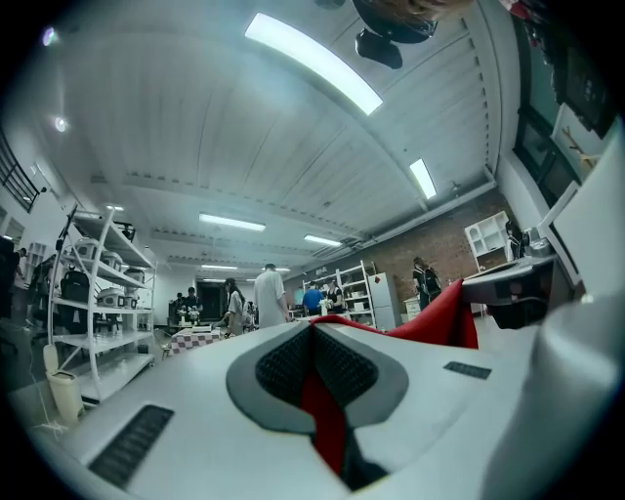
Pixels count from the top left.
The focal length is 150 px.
In camera coordinates, point (322, 269) has a depth of 5.5m.
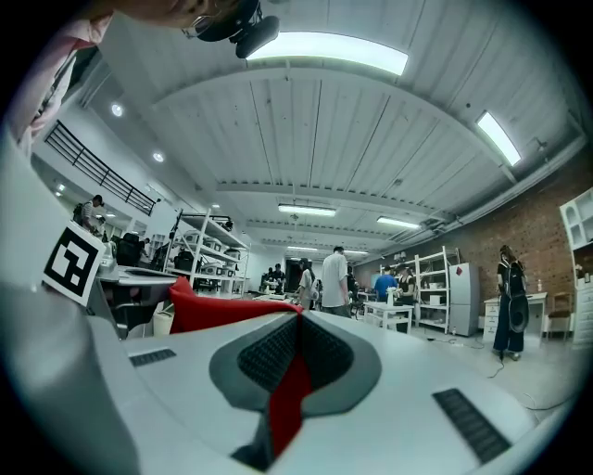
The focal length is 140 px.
In camera coordinates, point (345, 158) has a depth of 1.9m.
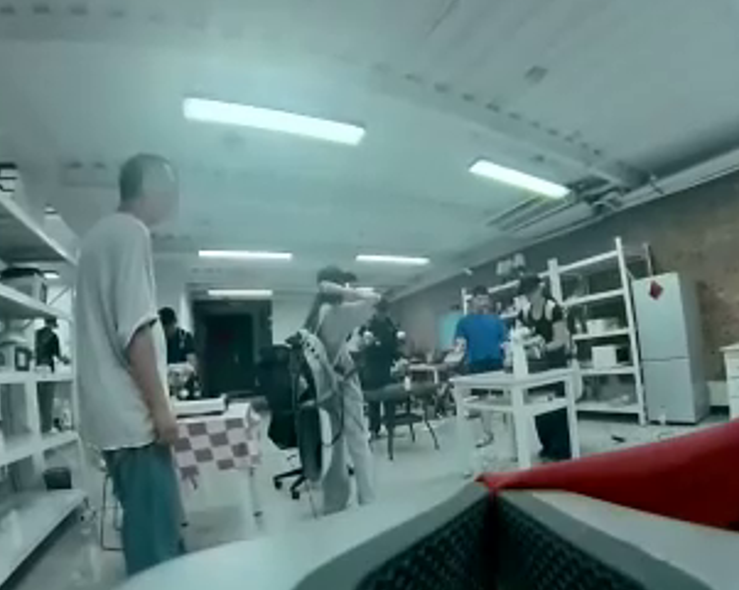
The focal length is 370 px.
In camera coordinates, point (443, 436) has a depth of 4.2m.
